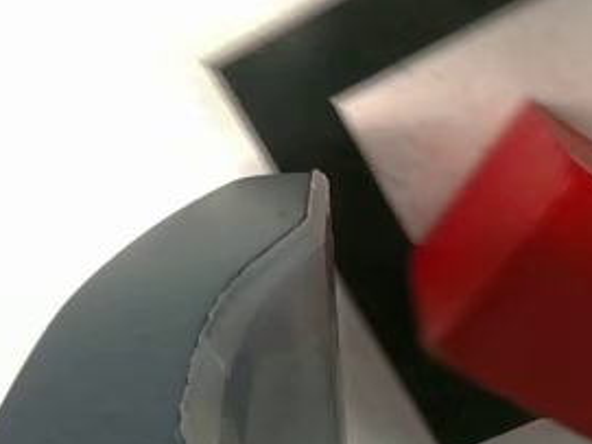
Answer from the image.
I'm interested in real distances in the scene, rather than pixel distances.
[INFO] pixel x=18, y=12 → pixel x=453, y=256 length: 93 millimeters
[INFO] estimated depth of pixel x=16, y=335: 191 millimeters
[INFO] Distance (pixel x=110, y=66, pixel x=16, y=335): 66 millimeters
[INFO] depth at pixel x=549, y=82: 164 millimeters
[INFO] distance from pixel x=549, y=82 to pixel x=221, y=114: 64 millimeters
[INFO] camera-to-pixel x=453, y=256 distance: 158 millimeters
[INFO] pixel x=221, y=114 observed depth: 169 millimeters
